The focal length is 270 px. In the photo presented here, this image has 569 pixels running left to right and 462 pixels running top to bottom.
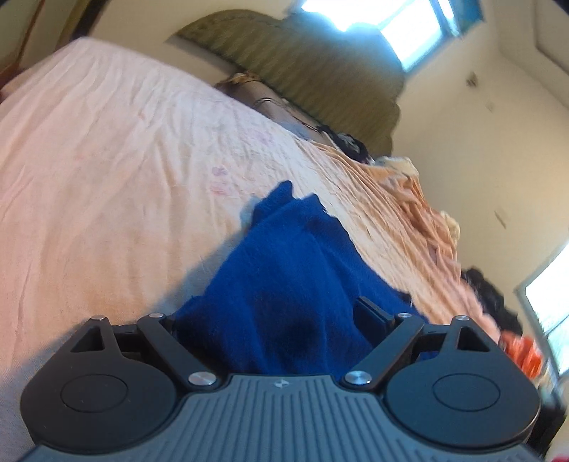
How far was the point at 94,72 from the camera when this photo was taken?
207mm

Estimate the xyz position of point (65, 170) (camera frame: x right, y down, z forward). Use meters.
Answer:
(-0.136, -0.042, 0.124)

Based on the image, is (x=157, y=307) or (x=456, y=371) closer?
(x=456, y=371)

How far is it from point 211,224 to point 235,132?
0.23 m

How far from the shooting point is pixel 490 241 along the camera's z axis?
1.76 metres

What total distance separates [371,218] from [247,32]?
3.613 feet

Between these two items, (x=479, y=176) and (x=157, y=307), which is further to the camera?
(x=479, y=176)

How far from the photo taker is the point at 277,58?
119.2 centimetres

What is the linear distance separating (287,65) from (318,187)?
1152 millimetres

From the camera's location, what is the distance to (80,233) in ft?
0.37

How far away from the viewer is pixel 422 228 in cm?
93.4

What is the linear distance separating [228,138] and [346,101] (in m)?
1.57

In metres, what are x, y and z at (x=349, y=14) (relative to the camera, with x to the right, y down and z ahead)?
(0.413, -1.328, 1.125)

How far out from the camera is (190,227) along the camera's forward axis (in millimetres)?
181

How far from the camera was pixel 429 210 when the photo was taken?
1025 millimetres

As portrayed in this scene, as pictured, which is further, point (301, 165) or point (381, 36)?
point (381, 36)

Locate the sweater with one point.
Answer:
(285,256)

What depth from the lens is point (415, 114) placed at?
6.640ft
